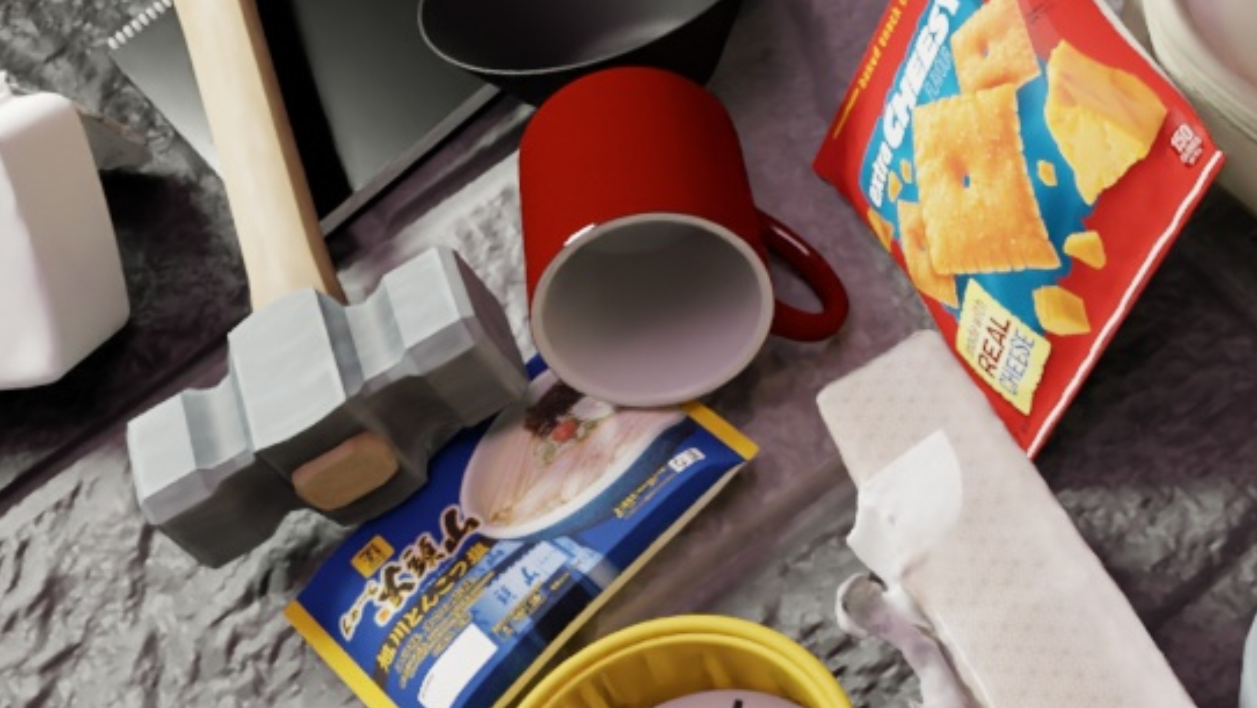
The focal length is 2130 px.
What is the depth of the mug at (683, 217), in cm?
66.5
